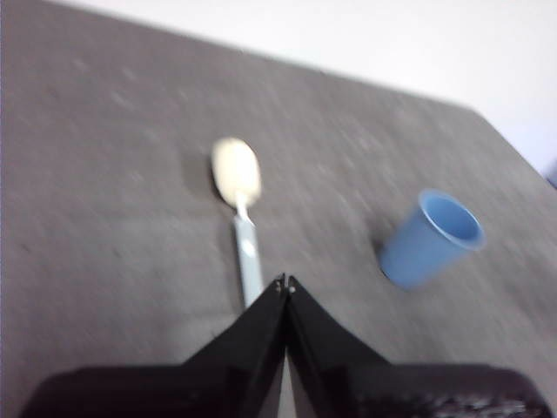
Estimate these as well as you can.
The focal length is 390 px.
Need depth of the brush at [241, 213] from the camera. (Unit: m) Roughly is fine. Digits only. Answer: 0.45
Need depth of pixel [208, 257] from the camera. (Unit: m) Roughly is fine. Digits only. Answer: 0.41
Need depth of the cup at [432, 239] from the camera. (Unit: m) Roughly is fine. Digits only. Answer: 0.44
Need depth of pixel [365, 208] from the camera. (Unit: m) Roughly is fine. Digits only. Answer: 0.59
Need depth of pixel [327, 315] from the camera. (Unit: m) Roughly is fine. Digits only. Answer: 0.10
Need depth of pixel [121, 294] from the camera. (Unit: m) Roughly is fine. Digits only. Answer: 0.35
